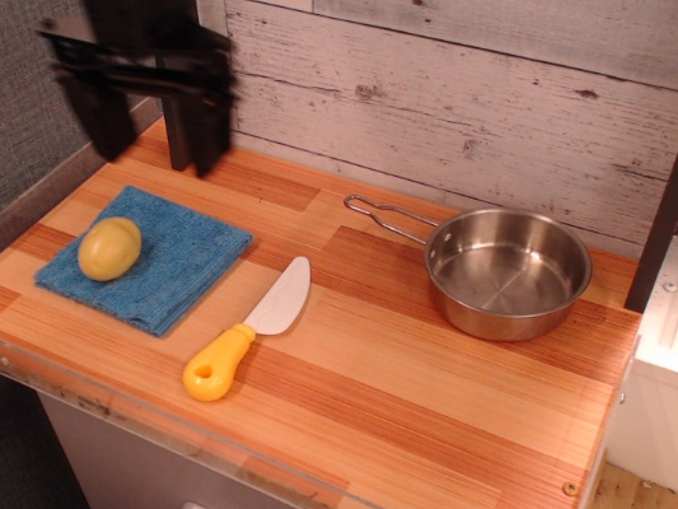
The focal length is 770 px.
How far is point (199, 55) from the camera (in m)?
0.34
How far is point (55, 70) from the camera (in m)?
0.38
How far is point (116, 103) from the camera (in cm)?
39.5
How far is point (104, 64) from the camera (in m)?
0.38
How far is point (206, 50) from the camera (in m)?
0.34
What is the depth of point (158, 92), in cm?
36.5
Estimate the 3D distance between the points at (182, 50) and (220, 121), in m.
0.05
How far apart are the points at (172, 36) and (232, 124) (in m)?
0.05
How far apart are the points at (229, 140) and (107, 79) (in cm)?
6.4
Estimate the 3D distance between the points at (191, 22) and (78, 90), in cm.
6.5
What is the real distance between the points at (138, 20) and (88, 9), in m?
0.02
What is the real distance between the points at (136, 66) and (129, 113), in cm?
4.1
